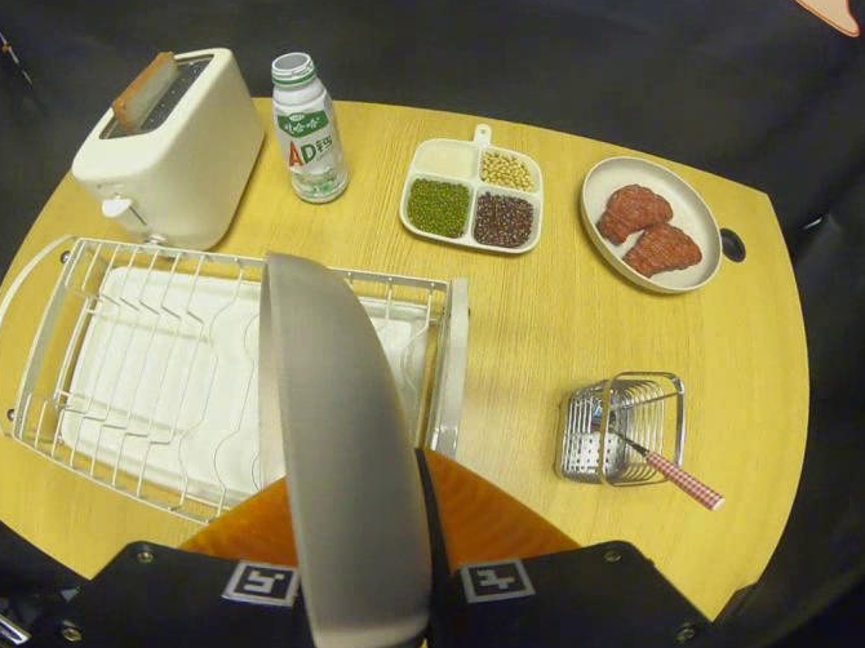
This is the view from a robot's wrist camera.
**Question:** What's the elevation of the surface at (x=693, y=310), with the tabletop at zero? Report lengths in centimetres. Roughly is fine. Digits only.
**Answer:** 0

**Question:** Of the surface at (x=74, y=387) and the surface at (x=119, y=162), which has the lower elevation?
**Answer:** surface at (x=74, y=387)

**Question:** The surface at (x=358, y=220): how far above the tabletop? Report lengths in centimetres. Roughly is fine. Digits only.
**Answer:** 0

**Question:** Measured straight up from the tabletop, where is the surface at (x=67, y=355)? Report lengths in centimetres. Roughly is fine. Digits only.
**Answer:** 2

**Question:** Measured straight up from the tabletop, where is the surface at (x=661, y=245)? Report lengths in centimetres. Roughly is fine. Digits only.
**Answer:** 2

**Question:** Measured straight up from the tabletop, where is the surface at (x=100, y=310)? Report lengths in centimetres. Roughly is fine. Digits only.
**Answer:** 2

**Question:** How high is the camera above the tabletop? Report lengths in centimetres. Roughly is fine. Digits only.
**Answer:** 37

